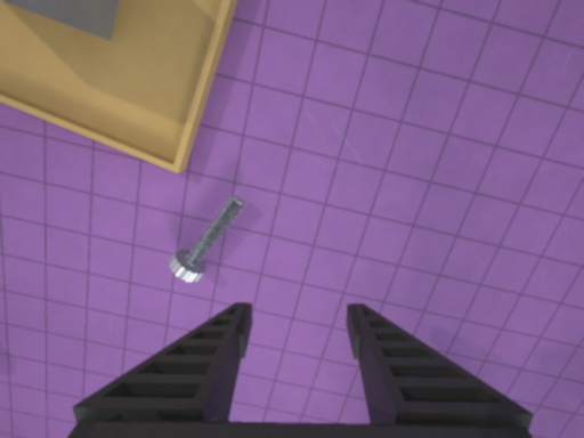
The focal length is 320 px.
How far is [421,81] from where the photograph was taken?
0.622 feet

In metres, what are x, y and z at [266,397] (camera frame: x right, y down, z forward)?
(-0.021, 0.149, 0.269)

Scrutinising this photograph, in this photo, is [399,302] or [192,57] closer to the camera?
[192,57]

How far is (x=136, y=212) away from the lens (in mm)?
220

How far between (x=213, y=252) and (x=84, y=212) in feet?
0.300

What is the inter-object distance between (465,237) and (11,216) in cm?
31.3

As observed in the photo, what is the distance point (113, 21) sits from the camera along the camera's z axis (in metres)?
0.179

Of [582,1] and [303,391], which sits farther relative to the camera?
[303,391]

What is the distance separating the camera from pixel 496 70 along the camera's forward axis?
186 millimetres

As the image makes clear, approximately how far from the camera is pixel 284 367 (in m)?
0.259

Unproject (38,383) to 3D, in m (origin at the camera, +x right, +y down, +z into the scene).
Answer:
(-0.213, 0.138, 0.271)

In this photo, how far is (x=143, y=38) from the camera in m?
0.183

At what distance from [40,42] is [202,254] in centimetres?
15.4

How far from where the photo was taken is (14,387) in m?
0.273

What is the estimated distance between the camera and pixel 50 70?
7.48 inches

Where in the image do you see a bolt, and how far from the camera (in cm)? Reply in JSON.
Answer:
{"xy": [192, 260], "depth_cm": 21.3}

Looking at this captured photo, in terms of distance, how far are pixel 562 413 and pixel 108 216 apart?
0.387 meters

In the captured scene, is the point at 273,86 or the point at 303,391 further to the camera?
the point at 303,391
